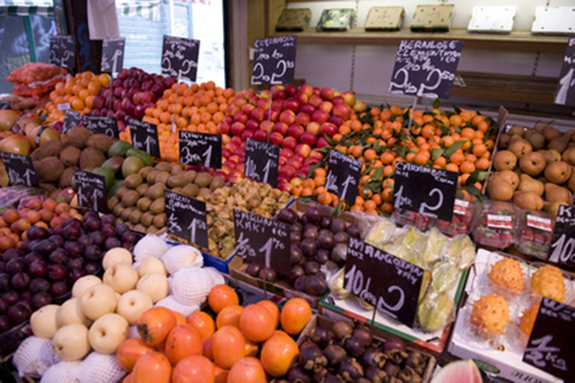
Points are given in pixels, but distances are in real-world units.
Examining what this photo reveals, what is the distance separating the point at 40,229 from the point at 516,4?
5.46m

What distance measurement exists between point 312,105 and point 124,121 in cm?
198

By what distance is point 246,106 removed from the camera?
3.17 m

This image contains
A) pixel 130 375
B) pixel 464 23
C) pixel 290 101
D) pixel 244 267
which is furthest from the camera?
pixel 464 23

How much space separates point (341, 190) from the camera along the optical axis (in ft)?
6.79

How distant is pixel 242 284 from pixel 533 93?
171 inches

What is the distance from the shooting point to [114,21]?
4672 millimetres

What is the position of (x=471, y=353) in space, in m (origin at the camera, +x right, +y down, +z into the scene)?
(0.67, 0.59, 1.33)

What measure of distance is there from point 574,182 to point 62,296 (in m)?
2.86

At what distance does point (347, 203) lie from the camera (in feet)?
7.27

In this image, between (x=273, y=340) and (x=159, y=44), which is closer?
(x=273, y=340)

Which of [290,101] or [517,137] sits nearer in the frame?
[517,137]

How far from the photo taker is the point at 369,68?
5738mm

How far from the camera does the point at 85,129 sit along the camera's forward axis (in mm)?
2963

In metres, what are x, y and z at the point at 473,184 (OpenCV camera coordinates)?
(1.17, -0.04, 2.30)

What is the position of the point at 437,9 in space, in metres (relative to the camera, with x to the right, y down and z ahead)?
(1.93, -2.35, 4.70)

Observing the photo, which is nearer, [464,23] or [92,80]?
[92,80]

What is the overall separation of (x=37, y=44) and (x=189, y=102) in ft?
14.0

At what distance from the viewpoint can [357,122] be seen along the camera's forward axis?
289cm

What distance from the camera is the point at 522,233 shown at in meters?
1.93

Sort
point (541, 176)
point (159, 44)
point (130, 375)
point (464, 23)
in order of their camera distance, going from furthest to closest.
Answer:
point (159, 44) > point (464, 23) > point (541, 176) > point (130, 375)

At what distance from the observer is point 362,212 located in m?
2.11

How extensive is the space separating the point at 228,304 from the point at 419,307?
2.54 feet
